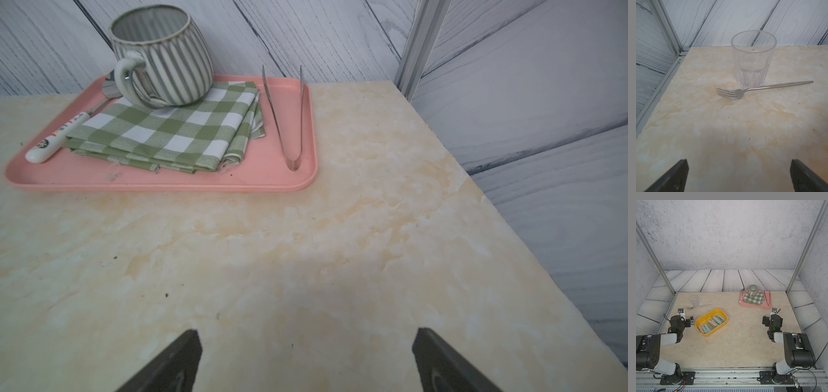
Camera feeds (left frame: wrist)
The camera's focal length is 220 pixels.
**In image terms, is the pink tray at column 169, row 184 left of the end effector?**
Yes.

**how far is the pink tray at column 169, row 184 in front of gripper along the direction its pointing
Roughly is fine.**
Something like 14 cm.

